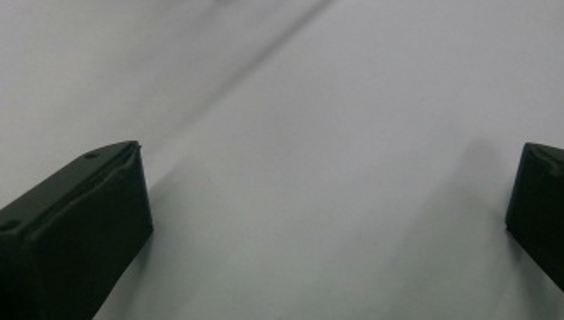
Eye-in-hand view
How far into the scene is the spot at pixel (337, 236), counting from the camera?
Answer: 9.4 centimeters
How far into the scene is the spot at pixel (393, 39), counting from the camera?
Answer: 11.9 centimeters
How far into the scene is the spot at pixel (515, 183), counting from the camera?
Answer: 7.9 centimeters
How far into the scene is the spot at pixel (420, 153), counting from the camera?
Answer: 10.3 centimeters
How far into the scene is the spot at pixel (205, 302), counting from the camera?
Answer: 8.9 centimeters
